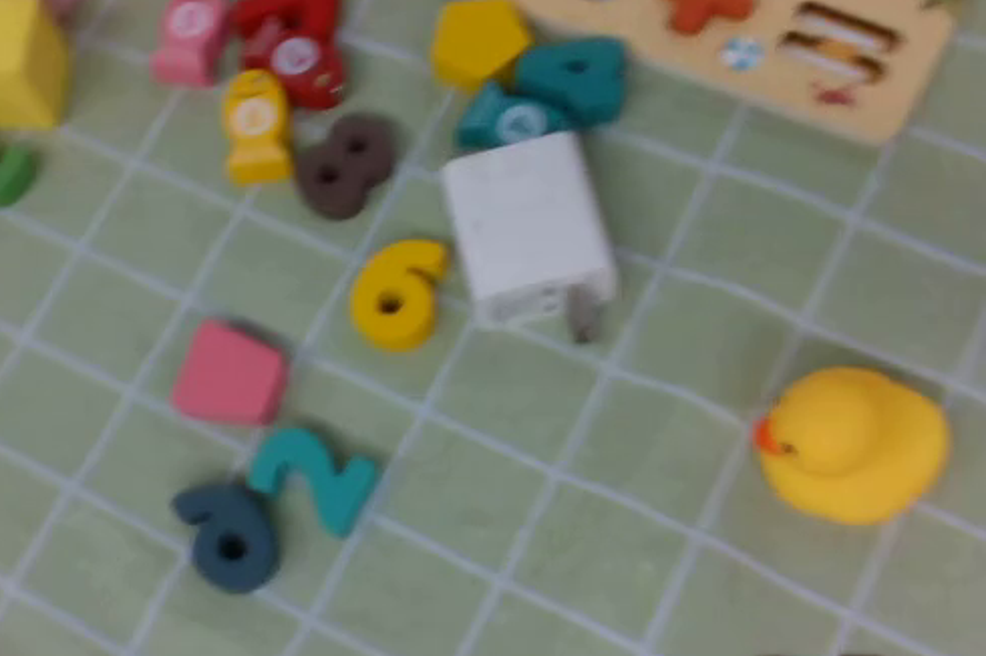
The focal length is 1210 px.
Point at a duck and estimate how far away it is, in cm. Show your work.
Pixel: (850, 441)
Edge pixels: (773, 407), (931, 486)
Size in the image = sqrt((931 - 773)^2 + (486 - 407)^2) = 177 px
Actual size ≈ 5.2 cm
Distance = focal length * actual size / size in the image = 1210 * 5.2 / 177 = 35.5 cm
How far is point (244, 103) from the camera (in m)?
0.44
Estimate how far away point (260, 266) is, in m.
0.44
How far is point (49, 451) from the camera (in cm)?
43.3
